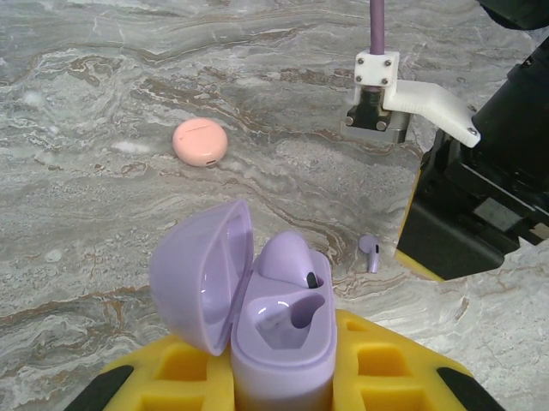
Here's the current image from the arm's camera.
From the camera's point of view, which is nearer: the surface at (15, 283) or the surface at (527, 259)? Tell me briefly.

I'd say the surface at (15, 283).

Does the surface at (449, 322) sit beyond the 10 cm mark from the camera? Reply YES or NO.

YES.

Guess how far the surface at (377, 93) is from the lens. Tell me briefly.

It's 18.2 cm away.

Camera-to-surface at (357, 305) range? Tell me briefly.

The depth is 26.7 cm.

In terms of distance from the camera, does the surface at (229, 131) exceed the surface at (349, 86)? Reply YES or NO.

NO.

